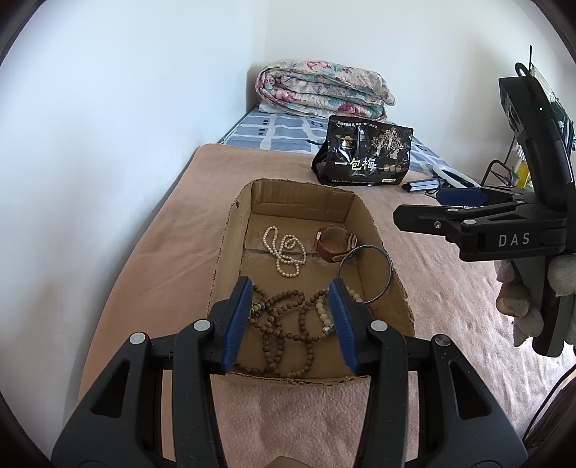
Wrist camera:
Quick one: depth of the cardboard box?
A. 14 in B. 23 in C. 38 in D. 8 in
A
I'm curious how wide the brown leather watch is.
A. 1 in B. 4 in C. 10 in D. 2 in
D
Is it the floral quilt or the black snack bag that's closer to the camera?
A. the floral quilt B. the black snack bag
B
